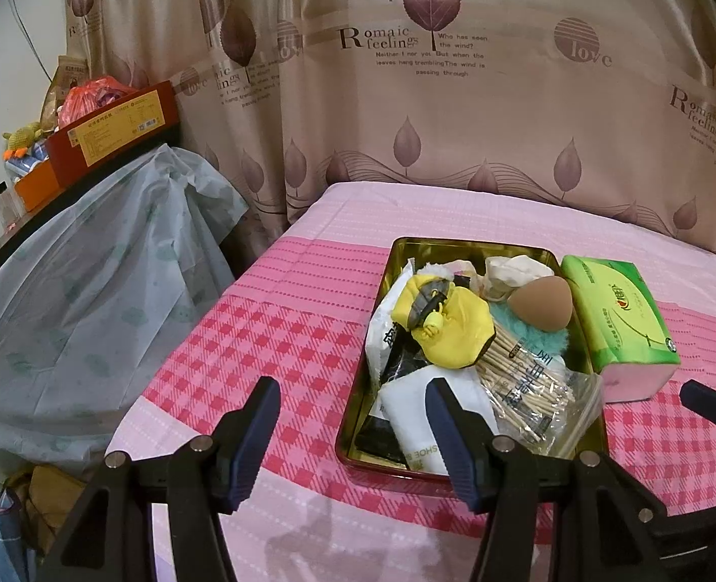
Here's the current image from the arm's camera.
Q1. What's the camera-distance offset of the leaf-print curtain at pixel x=408, y=100 beyond the green tissue pack at pixel x=615, y=317?
A) 27 centimeters B) 9 centimeters C) 5 centimeters D) 15 centimeters
A1. A

Q2. What's the camera-distance offset of the red box at pixel x=114, y=126 beyond the gold tin tray at pixel x=357, y=425?
A) 25 centimeters B) 8 centimeters C) 14 centimeters
A2. A

Q3. What's the camera-distance offset of pixel x=140, y=319 beyond the tan makeup sponge at pixel x=544, y=303?
A) 39 centimeters B) 6 centimeters C) 11 centimeters D) 20 centimeters
A3. A

Q4. What's the camera-distance offset of pixel x=93, y=240 beyond pixel x=547, y=422?
A) 70 centimeters B) 32 centimeters
A4. B

